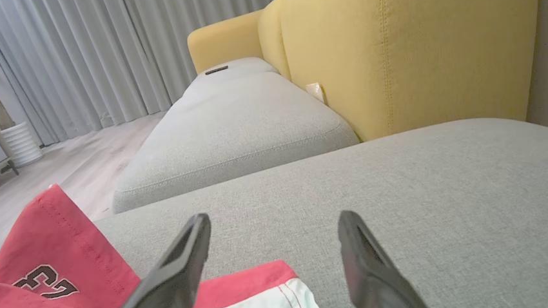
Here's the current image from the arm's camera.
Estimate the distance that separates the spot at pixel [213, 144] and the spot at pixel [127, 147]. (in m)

~2.073 m

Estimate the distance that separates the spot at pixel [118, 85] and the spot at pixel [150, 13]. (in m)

~0.838 m

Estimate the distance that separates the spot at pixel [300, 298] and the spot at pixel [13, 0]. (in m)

~4.353 m

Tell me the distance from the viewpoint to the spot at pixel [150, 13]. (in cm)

~349.5 cm

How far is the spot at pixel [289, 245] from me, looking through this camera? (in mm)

~267 mm

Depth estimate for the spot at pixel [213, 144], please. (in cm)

~71.2 cm

